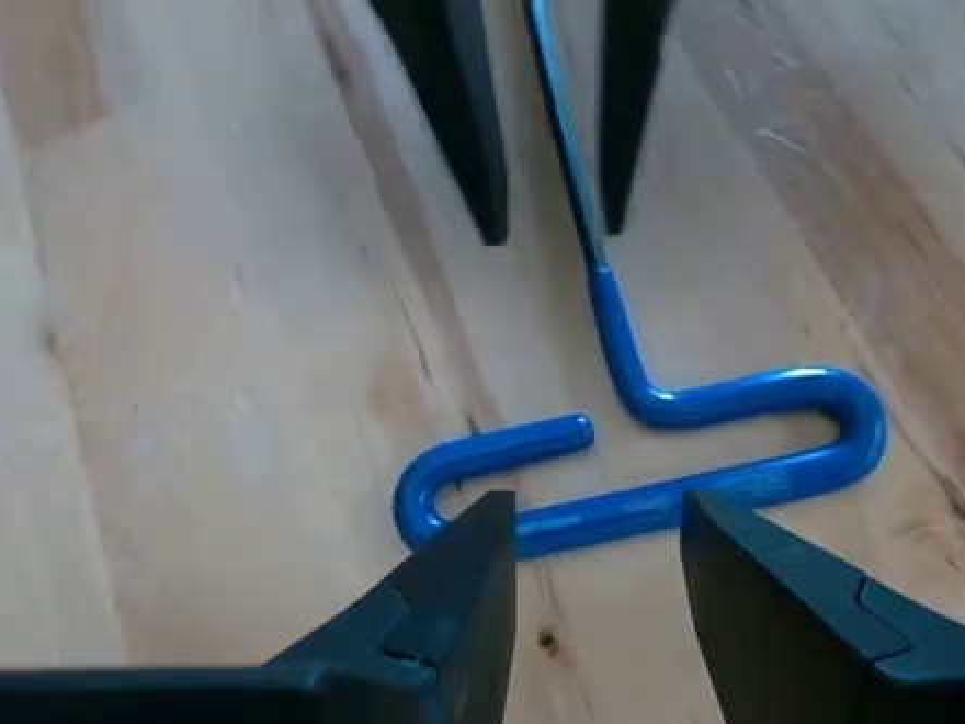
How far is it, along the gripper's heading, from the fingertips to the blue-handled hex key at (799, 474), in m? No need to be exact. 0.04 metres.
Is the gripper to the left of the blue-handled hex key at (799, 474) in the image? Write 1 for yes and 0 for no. 1
